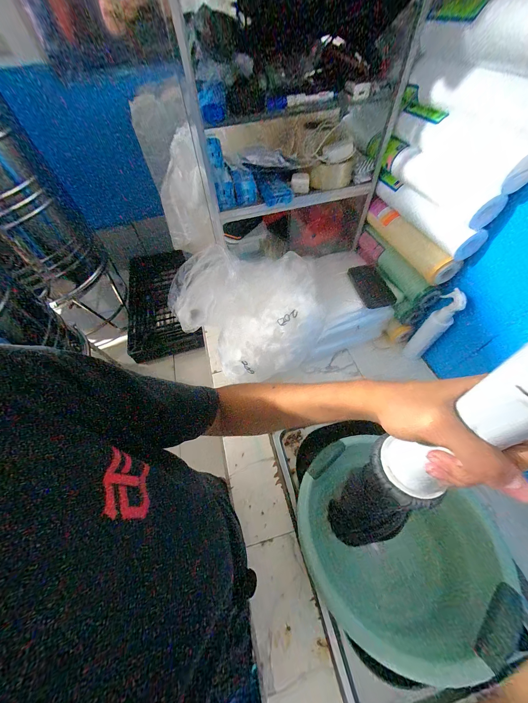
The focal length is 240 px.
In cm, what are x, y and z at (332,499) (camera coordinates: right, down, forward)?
(13.8, 30.2, 48.7)

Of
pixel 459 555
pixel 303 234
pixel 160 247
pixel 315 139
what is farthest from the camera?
pixel 160 247

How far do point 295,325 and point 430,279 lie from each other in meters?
0.304

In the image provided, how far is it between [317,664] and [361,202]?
36.48 inches

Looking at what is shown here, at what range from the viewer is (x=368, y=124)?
507 mm

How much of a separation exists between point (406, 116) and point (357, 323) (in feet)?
1.383

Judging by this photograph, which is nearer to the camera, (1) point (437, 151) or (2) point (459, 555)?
(2) point (459, 555)

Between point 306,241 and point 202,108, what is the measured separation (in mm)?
368

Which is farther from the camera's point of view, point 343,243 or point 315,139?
point 343,243

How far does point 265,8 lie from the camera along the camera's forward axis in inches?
12.65

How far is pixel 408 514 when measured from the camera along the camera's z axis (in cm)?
42.8

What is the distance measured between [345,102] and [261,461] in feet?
2.549

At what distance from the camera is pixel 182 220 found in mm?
862

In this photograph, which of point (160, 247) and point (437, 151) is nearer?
point (437, 151)

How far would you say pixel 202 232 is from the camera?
0.904 m

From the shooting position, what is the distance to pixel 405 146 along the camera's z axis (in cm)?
50.1

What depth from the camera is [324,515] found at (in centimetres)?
47.7

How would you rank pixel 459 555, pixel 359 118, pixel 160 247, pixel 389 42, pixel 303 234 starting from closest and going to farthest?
pixel 459 555 → pixel 389 42 → pixel 359 118 → pixel 303 234 → pixel 160 247

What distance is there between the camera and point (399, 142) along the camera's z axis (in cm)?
50.6

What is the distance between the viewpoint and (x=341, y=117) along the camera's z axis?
0.504 meters

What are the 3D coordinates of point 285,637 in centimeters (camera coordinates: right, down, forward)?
(3.6, 48.0, 40.3)

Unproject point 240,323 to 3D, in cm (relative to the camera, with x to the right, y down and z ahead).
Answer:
(-5.3, -6.4, 55.5)

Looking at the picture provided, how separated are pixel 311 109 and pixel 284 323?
1.432ft
